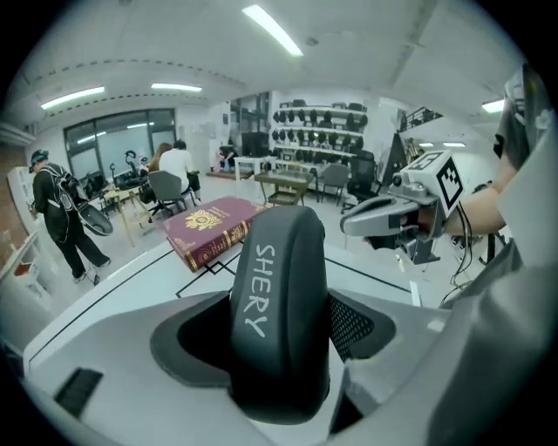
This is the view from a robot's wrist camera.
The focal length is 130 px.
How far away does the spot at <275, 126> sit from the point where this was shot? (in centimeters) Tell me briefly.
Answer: Measured from the camera, the spot at <275, 126> is 267.2 centimeters away.
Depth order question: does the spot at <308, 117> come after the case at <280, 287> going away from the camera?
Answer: yes
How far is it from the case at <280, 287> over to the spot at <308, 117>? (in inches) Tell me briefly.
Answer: The distance from the case at <280, 287> to the spot at <308, 117> is 129.2 inches.
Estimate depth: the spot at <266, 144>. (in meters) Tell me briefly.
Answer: Looking through the camera, the spot at <266, 144> is about 2.484 meters away.
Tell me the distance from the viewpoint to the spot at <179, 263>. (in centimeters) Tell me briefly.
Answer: The spot at <179, 263> has a depth from the camera of 22.0 centimeters.
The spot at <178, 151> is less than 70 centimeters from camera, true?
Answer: no
